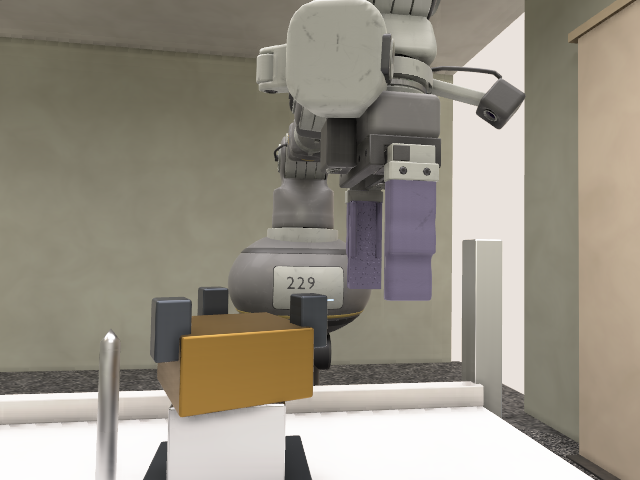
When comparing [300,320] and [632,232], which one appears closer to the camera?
[300,320]

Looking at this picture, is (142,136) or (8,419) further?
(142,136)

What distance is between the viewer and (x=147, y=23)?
3.528m

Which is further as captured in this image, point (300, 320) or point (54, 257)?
point (54, 257)

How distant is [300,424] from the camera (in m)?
0.460

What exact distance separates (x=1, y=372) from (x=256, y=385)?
4.445 meters

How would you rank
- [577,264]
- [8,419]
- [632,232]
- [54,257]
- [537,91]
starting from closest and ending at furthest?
[8,419], [632,232], [577,264], [537,91], [54,257]

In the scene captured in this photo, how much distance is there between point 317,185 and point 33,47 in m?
4.075

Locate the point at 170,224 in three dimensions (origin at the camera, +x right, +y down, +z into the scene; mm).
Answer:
(-1343, -139, 3955)

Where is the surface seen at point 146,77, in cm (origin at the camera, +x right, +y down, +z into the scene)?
(-156.1, -146.2, 396.4)

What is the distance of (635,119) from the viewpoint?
2.008 m

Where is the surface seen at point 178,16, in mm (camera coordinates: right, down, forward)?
(-1097, -1733, 3416)

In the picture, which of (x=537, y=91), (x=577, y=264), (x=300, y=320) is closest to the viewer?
(x=300, y=320)

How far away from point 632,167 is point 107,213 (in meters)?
3.790

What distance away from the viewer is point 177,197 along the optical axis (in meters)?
3.972

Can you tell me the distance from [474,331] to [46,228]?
4140 mm

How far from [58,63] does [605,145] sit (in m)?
4.201

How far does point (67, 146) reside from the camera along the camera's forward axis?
384.2 cm

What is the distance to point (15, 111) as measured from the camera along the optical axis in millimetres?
3786

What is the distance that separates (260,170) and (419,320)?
209.7 centimetres

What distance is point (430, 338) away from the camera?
4.300 m

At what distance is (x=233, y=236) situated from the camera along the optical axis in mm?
4038

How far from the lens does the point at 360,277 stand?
14.63 inches
